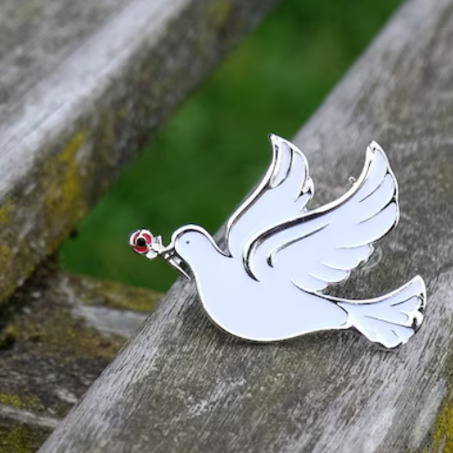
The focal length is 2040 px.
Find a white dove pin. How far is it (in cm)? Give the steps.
Pixel: (295, 256)
Edge pixels: (138, 253), (418, 276)
Apparent span = sqrt((418 - 138)**2 + (276 - 253)**2) = 281 px
Physical span ~ 3.7 cm
Distance = focal length * physical span / apparent span = 2040 * 3.7 / 281 = 26.9 cm
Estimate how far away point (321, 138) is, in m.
0.294
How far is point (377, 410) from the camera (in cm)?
25.2
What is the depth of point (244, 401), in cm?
25.1
